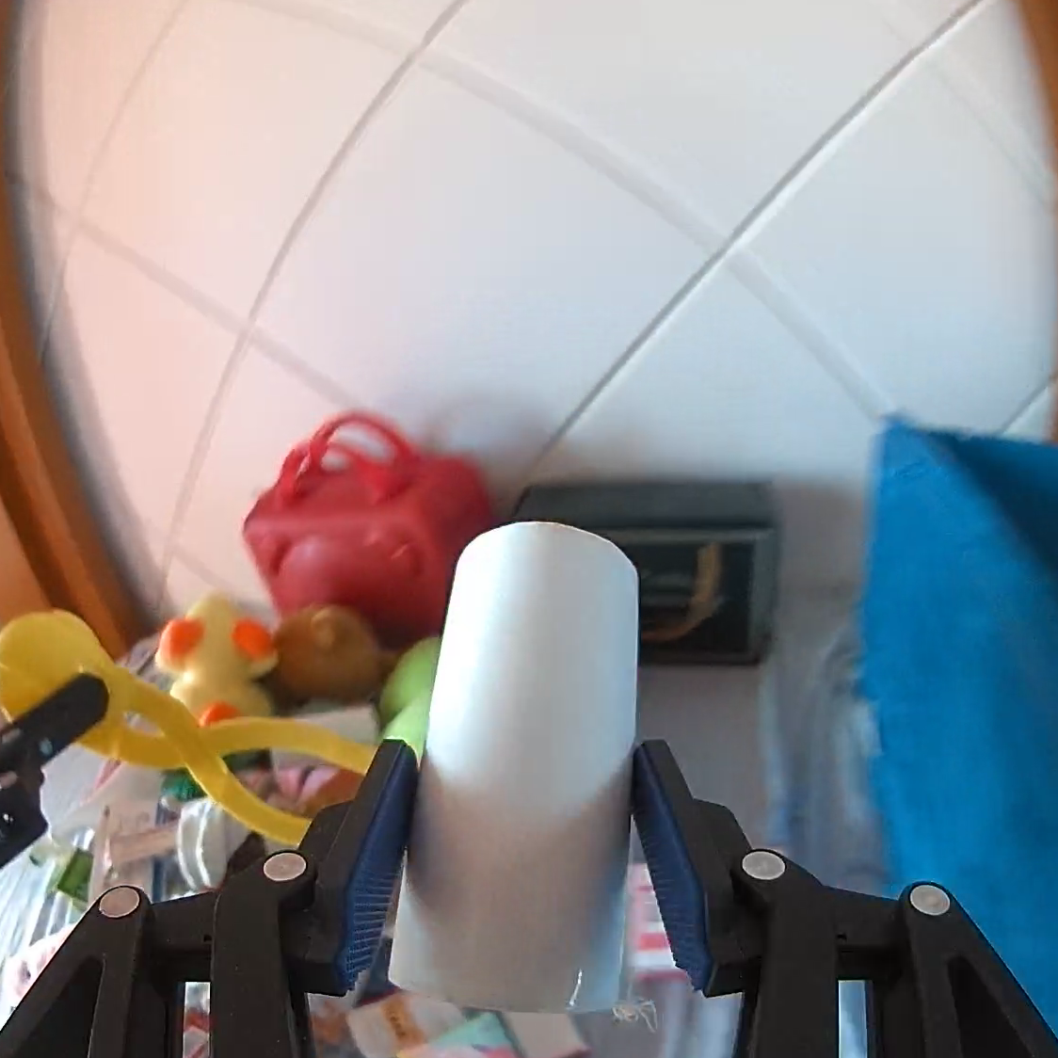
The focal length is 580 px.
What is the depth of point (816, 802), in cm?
46.5
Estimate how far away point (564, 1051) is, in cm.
31.9
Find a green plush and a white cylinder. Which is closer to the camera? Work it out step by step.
Green plush: pixel (407, 692), depth ≈ 54.2 cm
White cylinder: pixel (512, 900), depth ≈ 9.4 cm
Compare the depths: 9.4 < 54.2
Closer to the camera: white cylinder
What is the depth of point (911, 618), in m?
0.343
